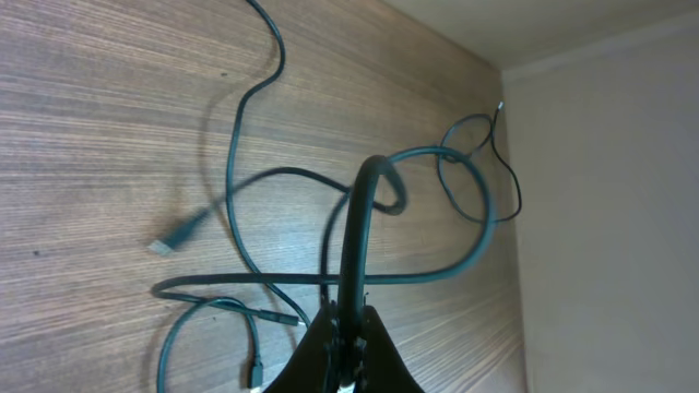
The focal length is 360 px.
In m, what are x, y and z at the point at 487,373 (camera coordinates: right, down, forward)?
(0.263, 0.339, 0.675)

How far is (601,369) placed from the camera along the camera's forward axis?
702mm

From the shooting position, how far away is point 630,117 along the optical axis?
0.67m

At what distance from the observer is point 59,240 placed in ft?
0.82

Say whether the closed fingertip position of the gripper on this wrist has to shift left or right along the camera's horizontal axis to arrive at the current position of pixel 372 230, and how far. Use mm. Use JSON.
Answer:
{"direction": "right", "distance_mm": 31}

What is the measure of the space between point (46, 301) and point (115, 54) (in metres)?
0.19

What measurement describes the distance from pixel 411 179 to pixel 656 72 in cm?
51.2

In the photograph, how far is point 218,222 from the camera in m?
0.33

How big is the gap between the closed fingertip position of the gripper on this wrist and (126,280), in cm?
25.3

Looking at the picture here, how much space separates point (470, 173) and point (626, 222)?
1.032ft

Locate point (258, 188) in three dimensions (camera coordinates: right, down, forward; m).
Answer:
(-0.095, -0.009, 0.364)

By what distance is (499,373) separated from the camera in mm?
708

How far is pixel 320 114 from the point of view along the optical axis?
1.411ft

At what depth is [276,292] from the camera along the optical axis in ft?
1.20

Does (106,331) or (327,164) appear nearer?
(106,331)

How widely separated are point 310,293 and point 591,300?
2.062ft

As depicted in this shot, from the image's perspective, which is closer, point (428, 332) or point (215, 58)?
point (215, 58)

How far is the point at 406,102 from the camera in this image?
55.6 centimetres

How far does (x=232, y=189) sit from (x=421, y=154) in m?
0.32

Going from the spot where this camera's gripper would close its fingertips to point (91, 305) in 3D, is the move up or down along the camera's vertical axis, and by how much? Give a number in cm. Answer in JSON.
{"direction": "down", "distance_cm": 4.6}

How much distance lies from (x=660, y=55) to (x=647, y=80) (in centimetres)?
4.4

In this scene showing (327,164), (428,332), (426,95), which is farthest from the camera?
(426,95)

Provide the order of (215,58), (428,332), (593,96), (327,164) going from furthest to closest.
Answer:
(593,96), (428,332), (327,164), (215,58)

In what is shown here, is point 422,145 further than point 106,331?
Yes

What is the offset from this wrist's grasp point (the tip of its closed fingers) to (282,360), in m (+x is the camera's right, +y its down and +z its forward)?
(-0.070, 0.136, 0.271)

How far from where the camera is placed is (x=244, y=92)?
1.182ft

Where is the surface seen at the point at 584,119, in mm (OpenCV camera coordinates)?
(480, -160, 718)
